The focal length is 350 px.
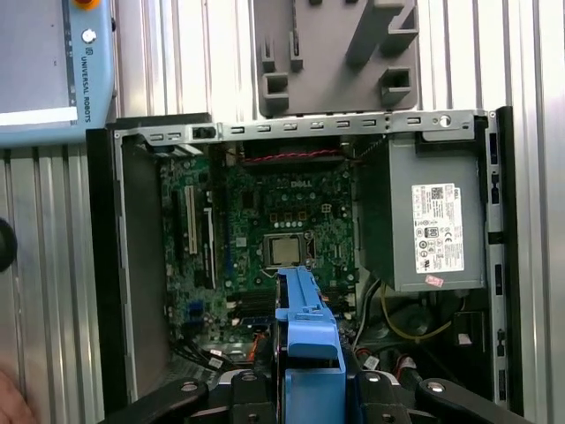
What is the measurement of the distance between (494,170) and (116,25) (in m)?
0.467

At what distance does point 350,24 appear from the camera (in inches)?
17.72

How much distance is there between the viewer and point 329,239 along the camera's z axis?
44.8 centimetres

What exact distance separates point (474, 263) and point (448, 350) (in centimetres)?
17.0

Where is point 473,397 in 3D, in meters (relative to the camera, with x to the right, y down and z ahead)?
(0.056, 0.053, 0.101)

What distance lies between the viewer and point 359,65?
0.453 meters

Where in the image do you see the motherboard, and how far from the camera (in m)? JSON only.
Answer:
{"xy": [282, 203], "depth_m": 0.447}

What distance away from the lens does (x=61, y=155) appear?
467 millimetres

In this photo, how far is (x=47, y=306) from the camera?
0.473 metres

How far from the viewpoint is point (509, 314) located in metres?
0.296

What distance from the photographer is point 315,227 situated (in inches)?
17.60

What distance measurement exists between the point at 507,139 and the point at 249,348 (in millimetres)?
360

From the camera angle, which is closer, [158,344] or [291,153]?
[291,153]

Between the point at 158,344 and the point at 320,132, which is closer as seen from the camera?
the point at 320,132

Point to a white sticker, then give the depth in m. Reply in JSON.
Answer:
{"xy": [433, 230], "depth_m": 0.306}

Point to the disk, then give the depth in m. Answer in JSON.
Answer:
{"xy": [305, 328], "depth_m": 0.133}

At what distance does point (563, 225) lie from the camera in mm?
459

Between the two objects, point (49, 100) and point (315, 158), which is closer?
point (315, 158)

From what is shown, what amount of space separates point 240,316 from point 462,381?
0.259m

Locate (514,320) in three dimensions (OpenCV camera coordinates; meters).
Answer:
(0.197, 0.087, 0.293)
